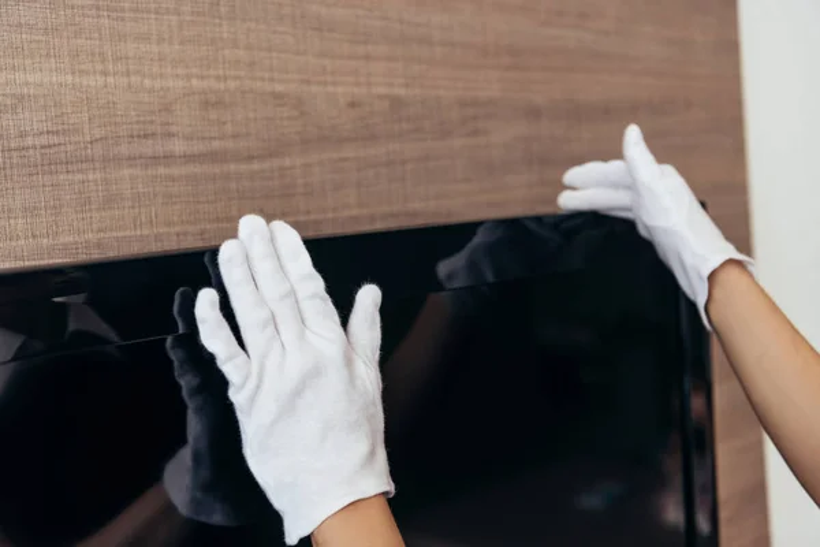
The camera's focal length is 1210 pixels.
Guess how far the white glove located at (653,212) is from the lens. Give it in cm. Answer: From the viewpoint of this photo, the white glove located at (653,212) is 108.7 cm away.
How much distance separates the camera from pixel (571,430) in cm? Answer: The range from the camera to pixel (571,430) is 103.6 cm.
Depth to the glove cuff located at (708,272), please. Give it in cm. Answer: The depth at the glove cuff located at (708,272) is 107.3 cm.
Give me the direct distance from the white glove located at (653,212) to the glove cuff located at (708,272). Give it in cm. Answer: Between the white glove located at (653,212) and the glove cuff located at (708,272), the distance is 7.2 cm.
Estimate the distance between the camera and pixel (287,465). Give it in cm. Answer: From the lens, pixel (287,465) is about 86.0 cm away.
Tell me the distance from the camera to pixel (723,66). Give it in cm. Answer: The estimated depth of pixel (723,66) from the camera is 144.5 cm.
